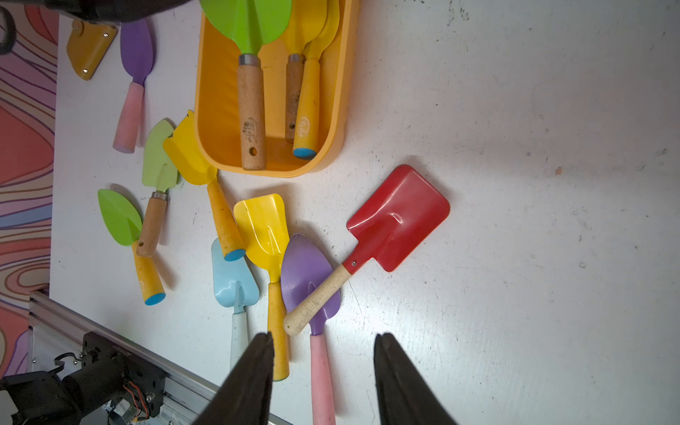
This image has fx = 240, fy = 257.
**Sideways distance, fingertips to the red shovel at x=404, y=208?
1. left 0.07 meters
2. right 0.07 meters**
2

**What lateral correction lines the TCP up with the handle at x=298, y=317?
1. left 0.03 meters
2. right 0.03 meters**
1

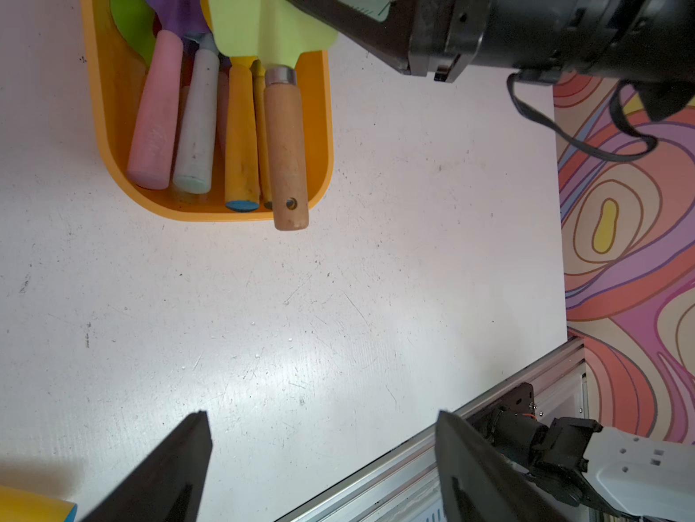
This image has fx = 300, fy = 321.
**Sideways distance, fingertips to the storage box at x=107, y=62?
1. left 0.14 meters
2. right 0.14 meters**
1

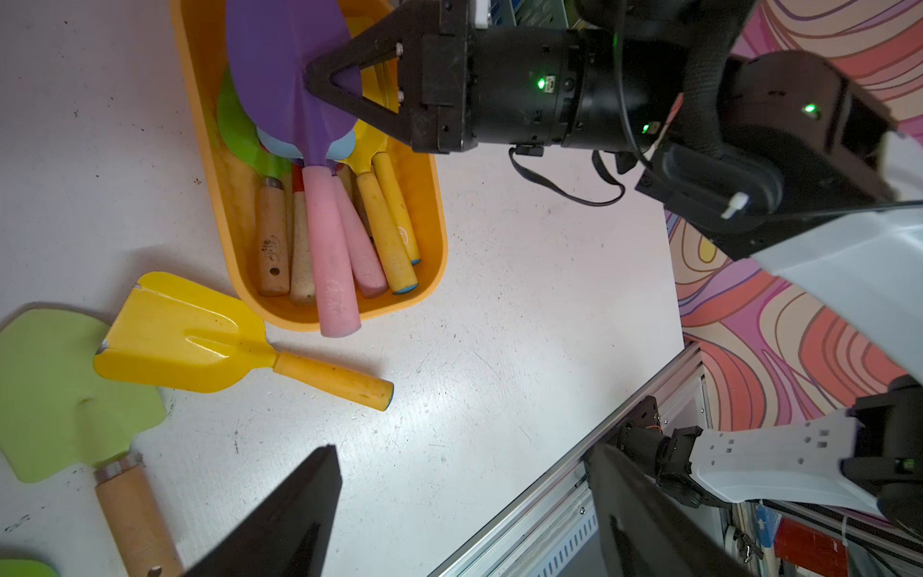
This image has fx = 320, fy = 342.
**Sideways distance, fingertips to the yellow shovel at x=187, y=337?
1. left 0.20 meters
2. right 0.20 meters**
1

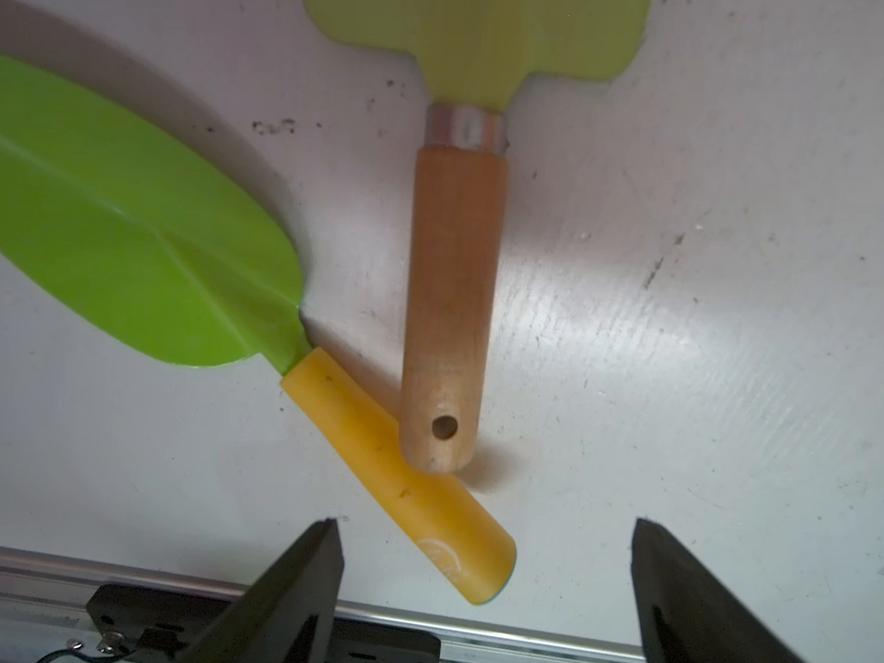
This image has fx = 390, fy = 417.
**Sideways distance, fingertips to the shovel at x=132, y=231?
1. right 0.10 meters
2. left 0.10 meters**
2

